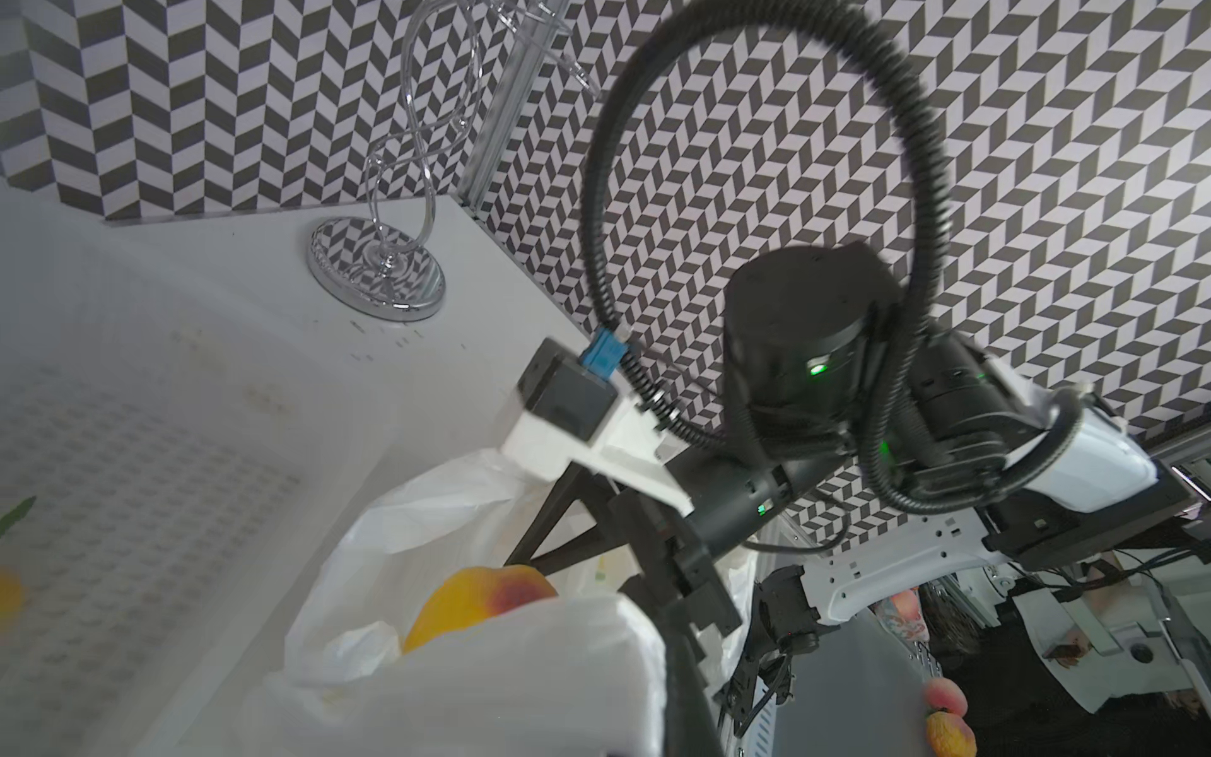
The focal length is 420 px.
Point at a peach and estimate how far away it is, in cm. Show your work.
Pixel: (948, 732)
Edge pixels: (927, 734), (974, 734)
Size in pixels = 974 - 927 = 47 px
Actual size ~ 7.0 cm
Depth = focal length * actual size / size in pixels = 420 * 7.0 / 47 = 62.6 cm
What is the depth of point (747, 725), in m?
0.498
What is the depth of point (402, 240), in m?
0.583
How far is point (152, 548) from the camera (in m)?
0.297
